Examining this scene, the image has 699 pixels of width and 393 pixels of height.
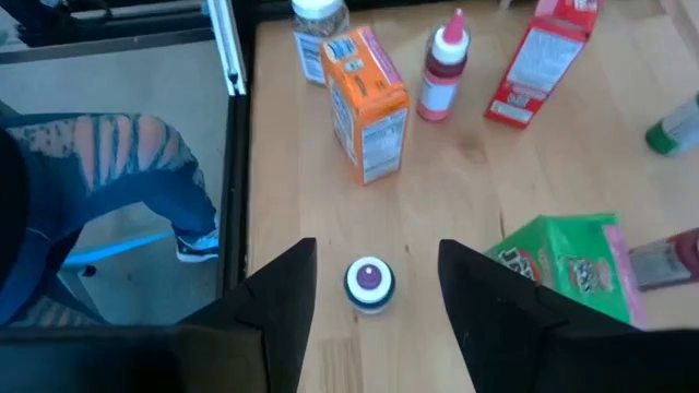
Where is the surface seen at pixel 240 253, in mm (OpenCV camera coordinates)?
(-100, 55, 330)

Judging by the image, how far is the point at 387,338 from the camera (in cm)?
29.3

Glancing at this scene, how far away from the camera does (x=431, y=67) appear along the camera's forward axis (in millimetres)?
303

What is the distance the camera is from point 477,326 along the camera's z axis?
0.265 ft

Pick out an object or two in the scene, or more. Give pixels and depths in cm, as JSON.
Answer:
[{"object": "green cereal box", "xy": [568, 272], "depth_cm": 18.4}, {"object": "violet-capped bottle", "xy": [369, 281], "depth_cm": 20.9}]

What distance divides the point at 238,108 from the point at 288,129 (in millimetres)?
64

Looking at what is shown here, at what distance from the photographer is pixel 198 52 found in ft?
4.93

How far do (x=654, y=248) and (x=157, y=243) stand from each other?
1247 mm

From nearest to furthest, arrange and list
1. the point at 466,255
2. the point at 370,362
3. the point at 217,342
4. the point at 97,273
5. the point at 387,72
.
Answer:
1. the point at 217,342
2. the point at 466,255
3. the point at 387,72
4. the point at 370,362
5. the point at 97,273

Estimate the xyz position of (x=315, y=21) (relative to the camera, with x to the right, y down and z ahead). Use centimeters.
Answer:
(-2.9, -15.1, 30.9)

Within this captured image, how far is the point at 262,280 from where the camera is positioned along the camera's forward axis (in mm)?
76

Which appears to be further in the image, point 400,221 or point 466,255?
point 400,221

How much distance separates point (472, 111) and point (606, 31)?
0.623 ft

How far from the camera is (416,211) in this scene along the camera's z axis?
333mm

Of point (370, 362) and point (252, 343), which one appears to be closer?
point (252, 343)

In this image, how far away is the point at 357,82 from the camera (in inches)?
9.40

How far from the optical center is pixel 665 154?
1.095 feet

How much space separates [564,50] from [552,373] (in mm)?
274
